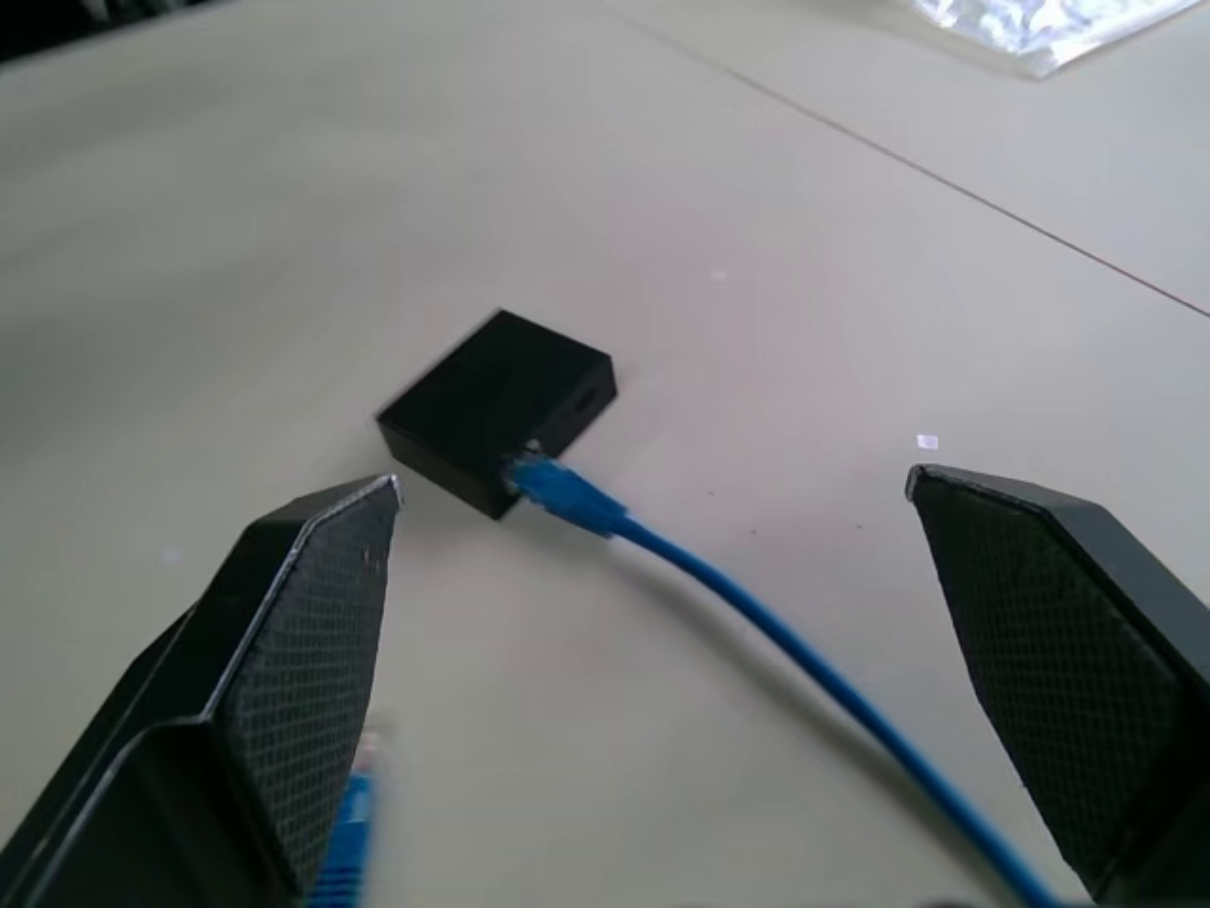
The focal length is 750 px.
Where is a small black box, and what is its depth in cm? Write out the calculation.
Pixel: (518, 383)
Edges: (428, 477), (563, 337)
Size in pixels = sqrt((563 - 428)**2 + (477 - 337)**2) = 194 px
Actual size ~ 5.6 cm
Distance from the camera = focal length * actual size / size in pixels = 750 * 5.6 / 194 = 21.6 cm
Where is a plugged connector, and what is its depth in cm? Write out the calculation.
Pixel: (539, 477)
Edges: (515, 464), (617, 525)
Size in pixels = sqrt((617 - 515)**2 + (525 - 464)**2) = 119 px
Actual size ~ 3.1 cm
Distance from the camera = focal length * actual size / size in pixels = 750 * 3.1 / 119 = 19.5 cm
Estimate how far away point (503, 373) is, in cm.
21.5
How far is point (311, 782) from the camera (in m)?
0.068
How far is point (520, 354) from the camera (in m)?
0.219
